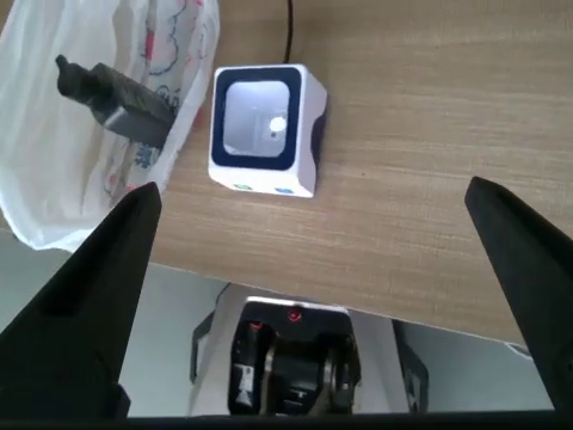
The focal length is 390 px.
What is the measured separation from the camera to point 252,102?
0.362m

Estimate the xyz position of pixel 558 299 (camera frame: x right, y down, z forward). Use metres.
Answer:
(0.056, 0.017, 0.082)

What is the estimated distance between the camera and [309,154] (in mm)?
369

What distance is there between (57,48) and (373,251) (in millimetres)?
400

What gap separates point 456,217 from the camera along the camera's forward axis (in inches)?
13.57

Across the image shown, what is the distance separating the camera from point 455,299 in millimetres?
340

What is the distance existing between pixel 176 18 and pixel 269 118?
20.2 cm

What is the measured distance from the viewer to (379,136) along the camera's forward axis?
1.226 feet

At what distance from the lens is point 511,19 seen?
346mm

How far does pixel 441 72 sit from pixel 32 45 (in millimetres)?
408

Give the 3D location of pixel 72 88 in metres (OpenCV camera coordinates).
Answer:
(-0.194, -0.114, 0.350)

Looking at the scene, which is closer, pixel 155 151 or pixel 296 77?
pixel 296 77

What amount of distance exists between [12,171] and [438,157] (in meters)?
0.428

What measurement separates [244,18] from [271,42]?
0.049 m

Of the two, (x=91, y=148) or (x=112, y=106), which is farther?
(x=91, y=148)

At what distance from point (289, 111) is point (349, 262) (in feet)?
0.491

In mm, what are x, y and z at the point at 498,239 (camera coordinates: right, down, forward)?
(56, 6, 104)

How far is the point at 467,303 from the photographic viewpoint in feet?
1.102

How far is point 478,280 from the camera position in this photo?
335 mm

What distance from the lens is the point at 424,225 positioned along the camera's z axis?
0.353 metres
